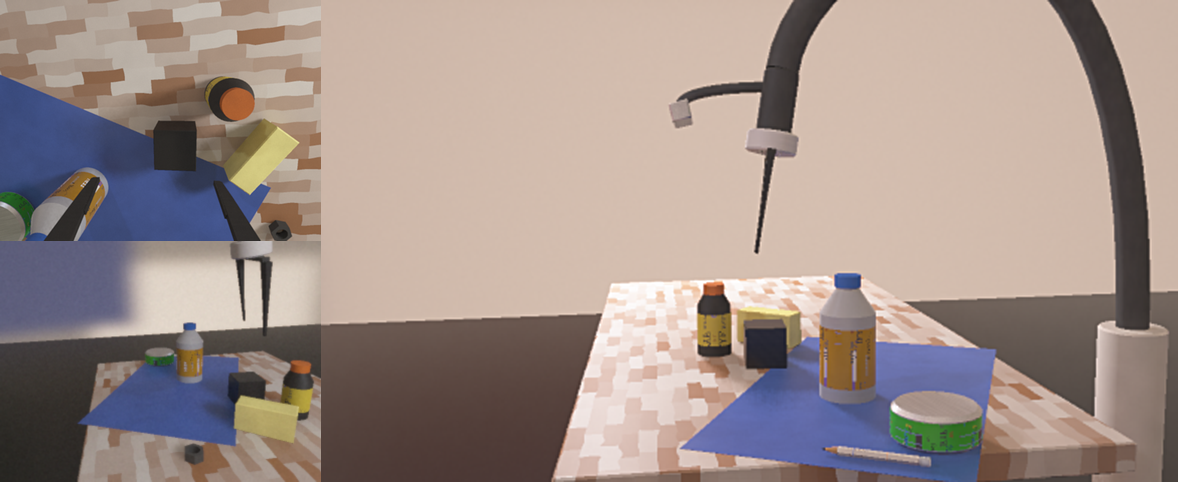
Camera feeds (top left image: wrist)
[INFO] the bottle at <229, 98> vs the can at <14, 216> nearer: the bottle
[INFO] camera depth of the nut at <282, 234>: 33.1 centimetres
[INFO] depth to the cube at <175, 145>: 26.8 centimetres
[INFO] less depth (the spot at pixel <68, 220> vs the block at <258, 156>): the spot at pixel <68, 220>
